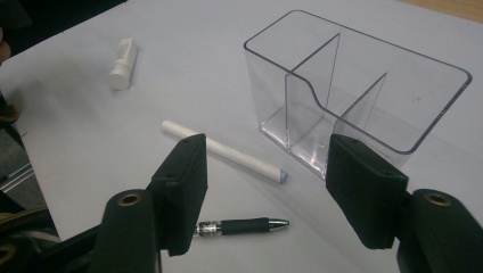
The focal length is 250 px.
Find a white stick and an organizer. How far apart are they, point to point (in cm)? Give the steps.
White stick: at (260, 167), depth ≈ 22.4 cm
Organizer: at (343, 83), depth ≈ 20.8 cm
Gap across the image ≈ 10.0 cm
Depth gap = 22.4 - 20.8 = 1.6 cm
Straight-line distance = √(gap across the image² + depth gap²) = √(10.0² + 1.6²) = 10.1 cm
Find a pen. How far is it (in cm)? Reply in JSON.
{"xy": [210, 229], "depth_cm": 19.8}
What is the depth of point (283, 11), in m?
0.389
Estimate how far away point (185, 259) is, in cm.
19.6
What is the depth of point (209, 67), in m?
0.333
